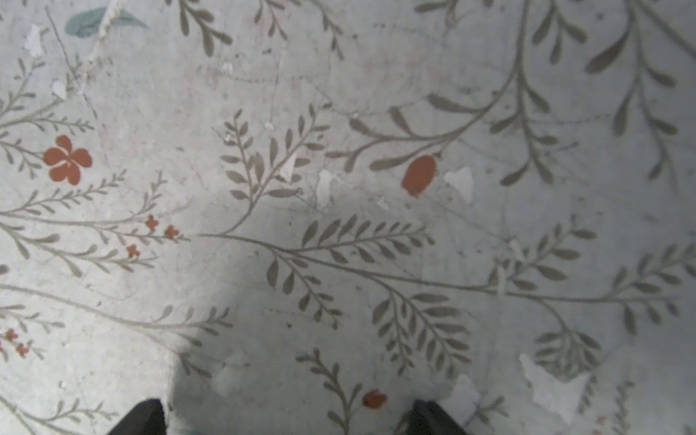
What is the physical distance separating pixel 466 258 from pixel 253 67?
0.077 metres

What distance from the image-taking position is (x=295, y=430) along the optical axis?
99 mm

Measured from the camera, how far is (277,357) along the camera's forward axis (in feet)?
0.321

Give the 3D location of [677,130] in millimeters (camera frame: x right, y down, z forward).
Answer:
(82, -20, 103)

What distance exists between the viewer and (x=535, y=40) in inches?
3.91

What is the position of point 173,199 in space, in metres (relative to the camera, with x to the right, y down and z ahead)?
(-0.052, -0.005, 0.094)

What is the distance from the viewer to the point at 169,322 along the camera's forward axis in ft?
0.312

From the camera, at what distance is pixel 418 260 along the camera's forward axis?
100 millimetres

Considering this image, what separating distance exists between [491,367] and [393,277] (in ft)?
0.118

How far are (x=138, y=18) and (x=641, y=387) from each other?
0.552ft

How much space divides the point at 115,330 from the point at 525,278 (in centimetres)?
12.0

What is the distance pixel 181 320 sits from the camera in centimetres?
9.5

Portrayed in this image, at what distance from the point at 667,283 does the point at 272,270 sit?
10.5 cm

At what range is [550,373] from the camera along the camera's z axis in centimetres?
10.3

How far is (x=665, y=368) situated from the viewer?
0.346ft

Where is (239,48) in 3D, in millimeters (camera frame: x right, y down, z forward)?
(-31, -44, 93)

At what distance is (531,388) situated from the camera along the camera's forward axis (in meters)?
0.103
